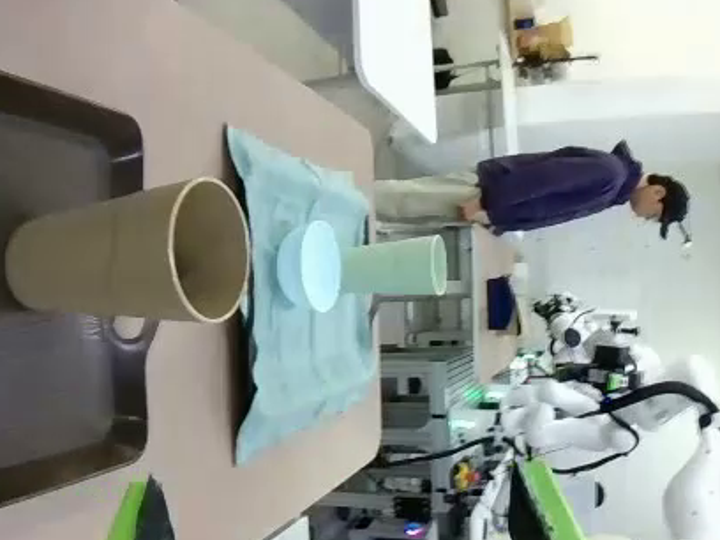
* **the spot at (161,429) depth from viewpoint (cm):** 56.8
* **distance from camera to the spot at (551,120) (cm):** 404.9
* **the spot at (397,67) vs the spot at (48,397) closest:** spot at (48,397)
